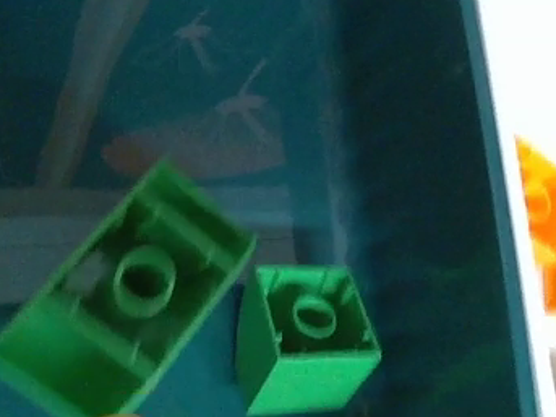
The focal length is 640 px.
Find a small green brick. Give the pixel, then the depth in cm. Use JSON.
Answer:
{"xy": [308, 339], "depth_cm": 17.6}

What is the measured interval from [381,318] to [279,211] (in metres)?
0.048

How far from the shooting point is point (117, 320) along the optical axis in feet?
0.484

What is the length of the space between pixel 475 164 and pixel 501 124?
0.014 metres

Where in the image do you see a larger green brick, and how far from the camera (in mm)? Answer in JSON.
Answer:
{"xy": [119, 286], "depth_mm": 148}

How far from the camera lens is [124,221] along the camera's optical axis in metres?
0.154

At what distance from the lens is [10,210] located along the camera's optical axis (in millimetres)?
182

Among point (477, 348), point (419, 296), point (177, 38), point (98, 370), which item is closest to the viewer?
point (98, 370)

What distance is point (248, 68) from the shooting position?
221 mm

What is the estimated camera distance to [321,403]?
18.6 centimetres

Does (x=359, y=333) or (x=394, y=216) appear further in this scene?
(x=394, y=216)

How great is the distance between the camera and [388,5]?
0.211 metres

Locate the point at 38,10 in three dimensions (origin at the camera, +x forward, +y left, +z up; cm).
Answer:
(19.8, 7.0, 5.8)

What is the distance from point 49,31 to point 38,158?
0.039m

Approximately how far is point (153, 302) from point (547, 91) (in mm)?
213

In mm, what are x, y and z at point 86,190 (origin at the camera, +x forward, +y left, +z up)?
(191, 54, 5)

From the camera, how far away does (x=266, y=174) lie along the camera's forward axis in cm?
21.4

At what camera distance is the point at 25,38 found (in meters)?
0.194

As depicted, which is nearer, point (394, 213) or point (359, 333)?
point (359, 333)
